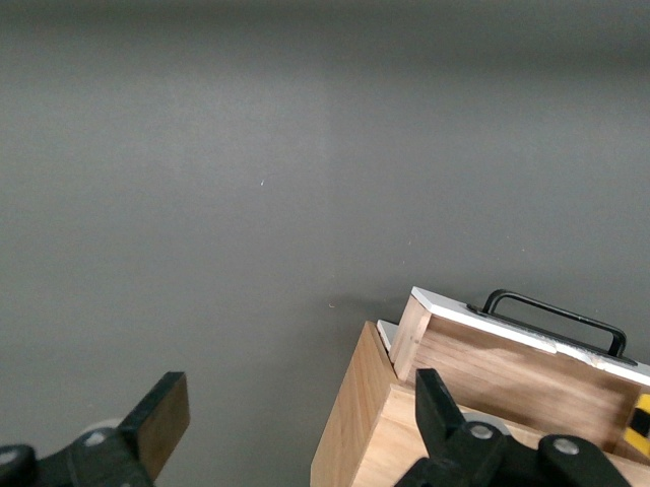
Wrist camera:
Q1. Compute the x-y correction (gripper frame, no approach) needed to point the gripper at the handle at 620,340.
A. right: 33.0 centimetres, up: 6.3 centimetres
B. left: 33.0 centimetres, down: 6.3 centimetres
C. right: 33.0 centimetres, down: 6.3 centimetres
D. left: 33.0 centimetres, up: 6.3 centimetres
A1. C.

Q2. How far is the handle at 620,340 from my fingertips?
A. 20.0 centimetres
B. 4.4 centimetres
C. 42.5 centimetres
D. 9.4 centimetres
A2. C.

